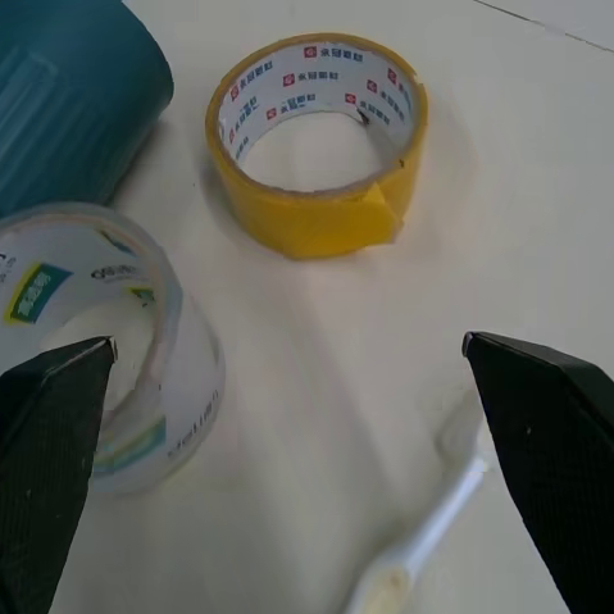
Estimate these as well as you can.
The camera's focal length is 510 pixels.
(1) the yellow tape roll at (x=308, y=73) how wide
(a) 2.3cm
(b) 1.3cm
(c) 7.5cm
(d) 4.1cm
Solution: c
(2) What's the z-distance of the yellow tape roll at (x=308, y=73) from the camera?
(a) 20.9cm
(b) 11.1cm
Solution: a
